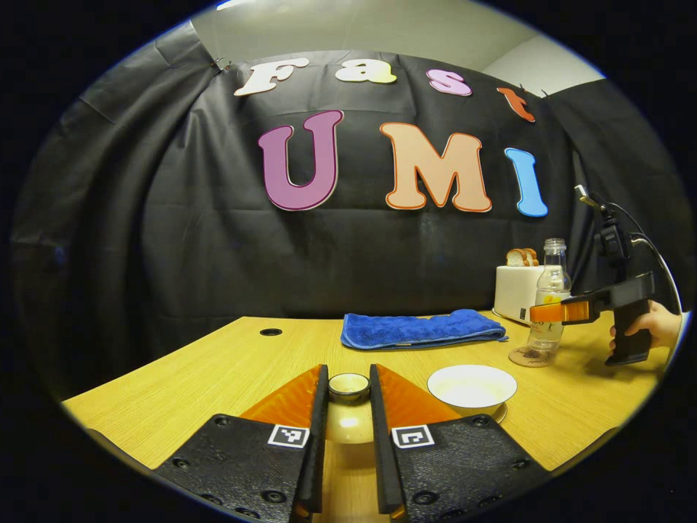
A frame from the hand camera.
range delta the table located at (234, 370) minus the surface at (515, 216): -12.1 inches.
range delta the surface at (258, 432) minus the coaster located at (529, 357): -8.3 inches.
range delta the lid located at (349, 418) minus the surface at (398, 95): -19.9 inches.
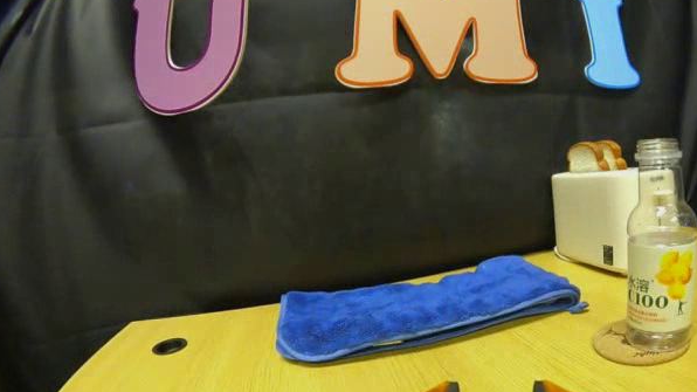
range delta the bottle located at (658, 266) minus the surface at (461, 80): -14.1 inches.
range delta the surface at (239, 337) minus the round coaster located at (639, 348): 9.6 inches.
